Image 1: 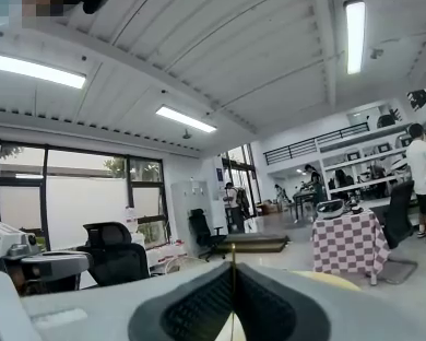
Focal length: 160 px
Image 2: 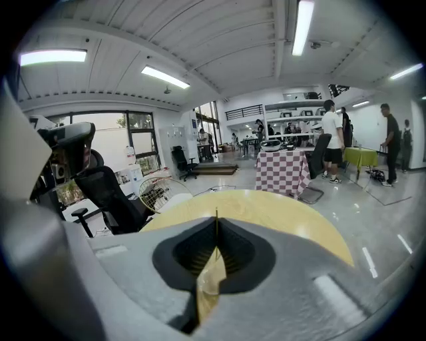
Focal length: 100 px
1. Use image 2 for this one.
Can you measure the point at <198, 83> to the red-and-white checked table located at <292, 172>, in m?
3.34
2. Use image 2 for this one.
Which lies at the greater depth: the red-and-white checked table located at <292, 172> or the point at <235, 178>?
point at <235, 178>
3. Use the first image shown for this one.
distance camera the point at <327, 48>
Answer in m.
1.57
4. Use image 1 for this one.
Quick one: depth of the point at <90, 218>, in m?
2.95
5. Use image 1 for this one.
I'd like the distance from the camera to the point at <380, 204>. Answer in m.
1.86
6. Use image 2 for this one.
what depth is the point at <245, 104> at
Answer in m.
6.69
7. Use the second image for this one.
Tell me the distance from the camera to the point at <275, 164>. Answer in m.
1.28
